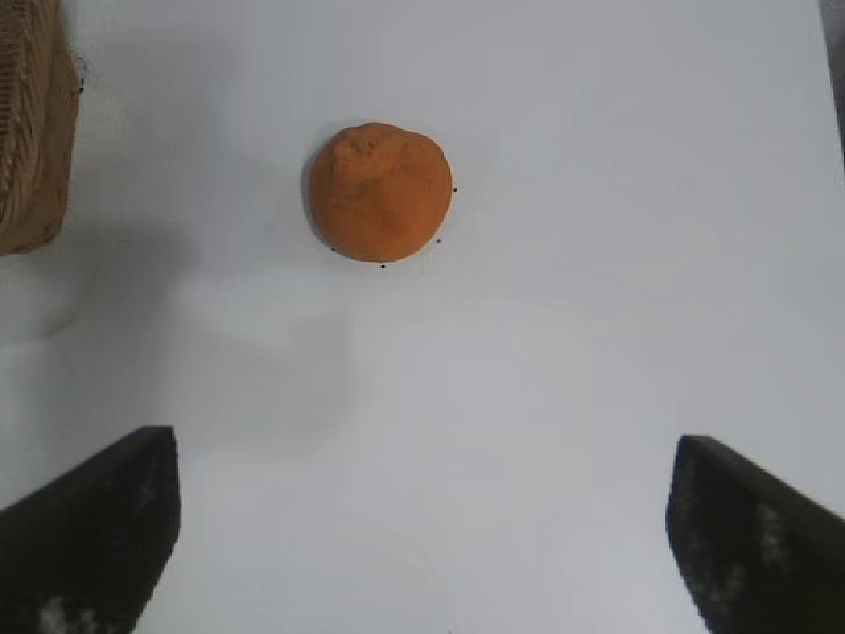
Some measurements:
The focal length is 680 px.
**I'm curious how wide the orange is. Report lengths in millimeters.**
89mm

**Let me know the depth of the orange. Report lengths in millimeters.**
379mm

